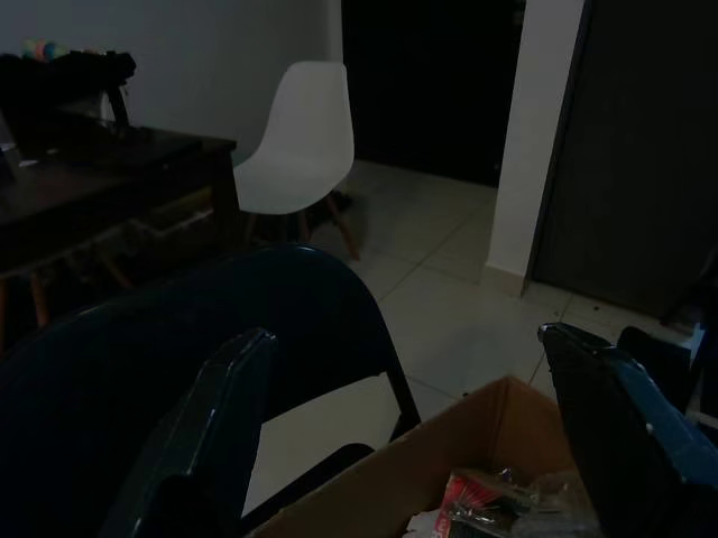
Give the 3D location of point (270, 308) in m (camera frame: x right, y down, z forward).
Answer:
(-0.095, 0.042, 0.469)

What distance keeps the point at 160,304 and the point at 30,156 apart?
66.9cm

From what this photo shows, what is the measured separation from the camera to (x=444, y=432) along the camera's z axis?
1.580ft

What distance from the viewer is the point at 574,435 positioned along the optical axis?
0.09 meters

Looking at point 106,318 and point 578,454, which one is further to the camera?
point 106,318

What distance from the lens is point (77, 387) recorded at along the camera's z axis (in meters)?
0.38

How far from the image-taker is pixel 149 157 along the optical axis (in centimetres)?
82.5

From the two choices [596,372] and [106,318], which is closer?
[596,372]

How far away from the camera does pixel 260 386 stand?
0.10 meters

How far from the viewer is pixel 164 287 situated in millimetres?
428

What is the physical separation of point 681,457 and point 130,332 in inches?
16.72

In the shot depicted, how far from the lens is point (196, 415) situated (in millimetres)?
73

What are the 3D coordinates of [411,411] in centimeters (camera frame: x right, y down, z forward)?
(5.8, 17.5, 55.4)

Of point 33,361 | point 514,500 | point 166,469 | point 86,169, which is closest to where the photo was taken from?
point 166,469

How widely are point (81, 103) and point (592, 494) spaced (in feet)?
4.39

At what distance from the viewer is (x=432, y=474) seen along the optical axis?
19.58 inches

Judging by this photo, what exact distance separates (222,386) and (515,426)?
0.51m

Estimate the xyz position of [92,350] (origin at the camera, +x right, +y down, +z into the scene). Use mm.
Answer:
(-232, 70, 387)

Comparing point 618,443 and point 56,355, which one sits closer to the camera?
point 618,443

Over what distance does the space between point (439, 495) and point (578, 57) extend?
1.23 metres

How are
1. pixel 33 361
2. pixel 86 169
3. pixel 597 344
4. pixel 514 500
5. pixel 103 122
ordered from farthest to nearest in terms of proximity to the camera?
pixel 103 122 > pixel 86 169 > pixel 514 500 > pixel 33 361 > pixel 597 344

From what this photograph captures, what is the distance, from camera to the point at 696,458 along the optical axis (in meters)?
0.06

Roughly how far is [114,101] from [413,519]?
1.17m
